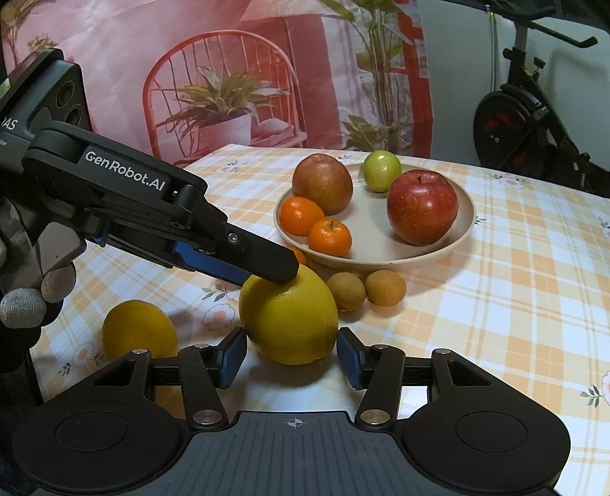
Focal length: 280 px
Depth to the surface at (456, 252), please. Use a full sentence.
The camera is separated from the surface at (456, 252) by 21.9 centimeters.
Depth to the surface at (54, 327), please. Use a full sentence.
The camera is separated from the surface at (54, 327) by 24.9 centimeters.
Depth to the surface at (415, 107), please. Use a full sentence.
The camera is separated from the surface at (415, 107) by 79.1 centimeters.
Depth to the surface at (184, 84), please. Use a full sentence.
The camera is separated from the surface at (184, 84) by 55.9 centimeters.
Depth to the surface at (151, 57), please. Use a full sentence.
The camera is separated from the surface at (151, 57) by 48.3 centimeters.
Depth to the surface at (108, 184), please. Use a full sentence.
The camera is separated from the surface at (108, 184) by 8.1 centimeters.
